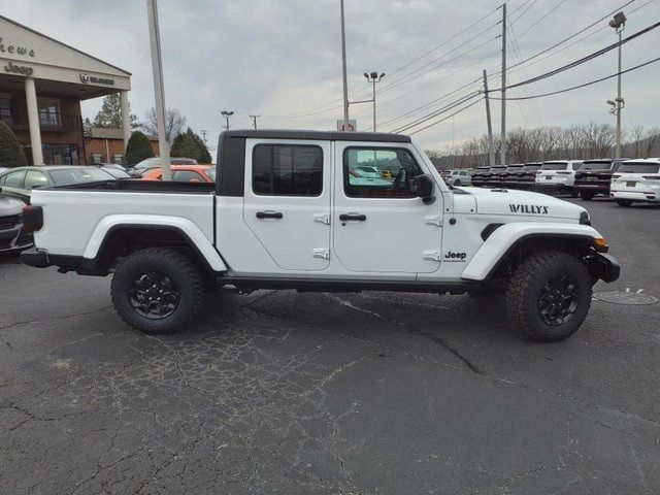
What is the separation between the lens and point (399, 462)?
111 inches

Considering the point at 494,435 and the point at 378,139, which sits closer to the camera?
the point at 494,435

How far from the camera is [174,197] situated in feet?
14.8

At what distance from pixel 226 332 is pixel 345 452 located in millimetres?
2293

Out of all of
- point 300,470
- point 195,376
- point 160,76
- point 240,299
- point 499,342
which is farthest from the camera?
point 160,76

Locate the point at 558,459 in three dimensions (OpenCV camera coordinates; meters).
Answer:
(1.31, 1.21, 2.85)

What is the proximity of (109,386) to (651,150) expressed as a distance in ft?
196

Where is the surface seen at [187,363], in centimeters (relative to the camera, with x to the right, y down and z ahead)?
(-119, 97, 415)

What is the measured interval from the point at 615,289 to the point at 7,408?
6.67m

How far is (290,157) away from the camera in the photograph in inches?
178

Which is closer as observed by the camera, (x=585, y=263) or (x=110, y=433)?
(x=110, y=433)

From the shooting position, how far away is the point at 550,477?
8.84 ft

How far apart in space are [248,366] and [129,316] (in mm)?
1401

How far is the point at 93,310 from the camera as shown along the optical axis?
221 inches

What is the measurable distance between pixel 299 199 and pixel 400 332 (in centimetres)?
164

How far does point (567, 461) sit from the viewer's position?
111 inches

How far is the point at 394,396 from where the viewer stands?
11.8ft

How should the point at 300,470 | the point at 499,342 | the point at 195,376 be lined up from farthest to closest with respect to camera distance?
the point at 499,342 > the point at 195,376 > the point at 300,470

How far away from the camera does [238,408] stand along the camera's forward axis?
3406 mm

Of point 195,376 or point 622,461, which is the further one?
point 195,376

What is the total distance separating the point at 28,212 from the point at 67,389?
187cm

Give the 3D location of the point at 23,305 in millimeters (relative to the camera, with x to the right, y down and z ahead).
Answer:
(-3611, 686, 5859)

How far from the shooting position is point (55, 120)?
3875 centimetres
